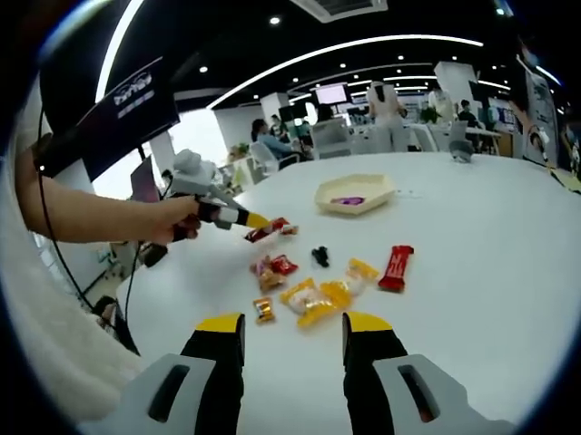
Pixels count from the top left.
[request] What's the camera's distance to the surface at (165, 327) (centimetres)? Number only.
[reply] 23.7
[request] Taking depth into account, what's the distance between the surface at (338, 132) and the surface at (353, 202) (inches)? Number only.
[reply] 79.2
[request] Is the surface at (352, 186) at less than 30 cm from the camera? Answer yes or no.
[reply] No
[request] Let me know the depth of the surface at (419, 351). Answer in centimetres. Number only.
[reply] 12.9
